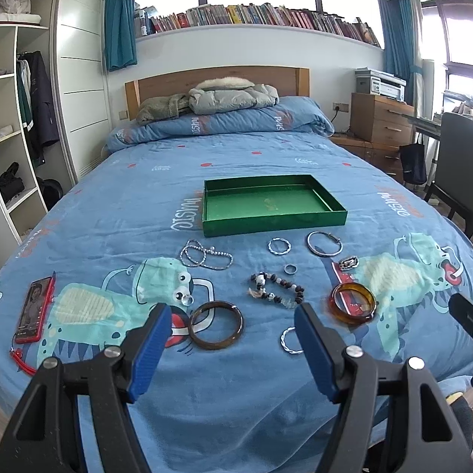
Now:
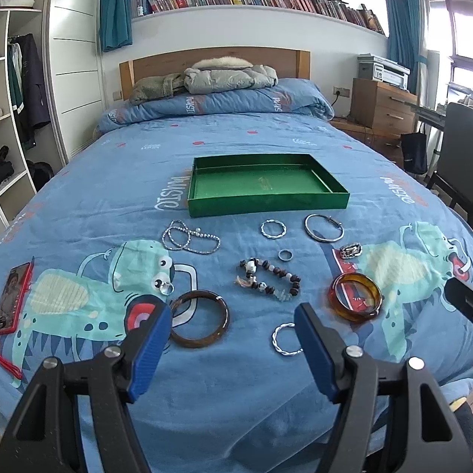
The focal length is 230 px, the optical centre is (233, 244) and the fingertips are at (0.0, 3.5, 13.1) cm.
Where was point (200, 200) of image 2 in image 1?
[213, 221]
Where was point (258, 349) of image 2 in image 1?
[269, 349]
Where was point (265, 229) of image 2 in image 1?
[272, 246]
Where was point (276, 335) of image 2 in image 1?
[284, 337]
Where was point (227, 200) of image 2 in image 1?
[237, 221]
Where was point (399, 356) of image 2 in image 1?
[393, 353]
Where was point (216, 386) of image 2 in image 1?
[234, 381]
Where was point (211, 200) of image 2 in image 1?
[223, 222]
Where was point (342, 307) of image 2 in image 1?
[341, 312]
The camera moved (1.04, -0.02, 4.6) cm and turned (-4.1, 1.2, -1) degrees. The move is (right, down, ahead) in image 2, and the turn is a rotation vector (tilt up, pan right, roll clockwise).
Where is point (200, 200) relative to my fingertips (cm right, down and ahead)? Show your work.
In image 1: (213, 221)
Lens distortion: small
Without the rotation = (213, 221) rotated by (4.1, -1.2, 1) degrees = (208, 204)
Disparity in x = 208 − 200 = 8 px, too small to triangulate
Depth by eye ≈ 37.1 cm
Right of the camera ≈ -5.4 cm
Down from the camera ≈ -7.3 cm
Offset = (right, down, depth) − fingertips = (-5.4, -7.3, 37.1) − (0.0, 3.5, 13.1) = (-5.4, -10.8, 24.0) cm
Would the fingertips close on that exact spot? no
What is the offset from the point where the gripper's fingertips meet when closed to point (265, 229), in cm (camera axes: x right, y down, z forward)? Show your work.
In image 1: (272, 246)
Lens distortion: small
Without the rotation = (272, 246) rotated by (4.1, -1.2, 1) degrees = (267, 230)
Disparity in x = 267 − 265 = 2 px, too small to triangulate
Depth by eye ≈ 36.7 cm
Right of the camera = (x − centre x) × depth / focal length = (265 − 233) × 36.7 / 230 = 5.1 cm
Down from the camera = (y − centre y) × depth / focal length = (229 − 244) × 36.7 / 230 = -2.4 cm
Offset = (right, down, depth) − fingertips = (5.1, -2.4, 36.7) − (0.0, 3.5, 13.1) = (5.1, -5.9, 23.6) cm
Would the fingertips close on that exact spot? no
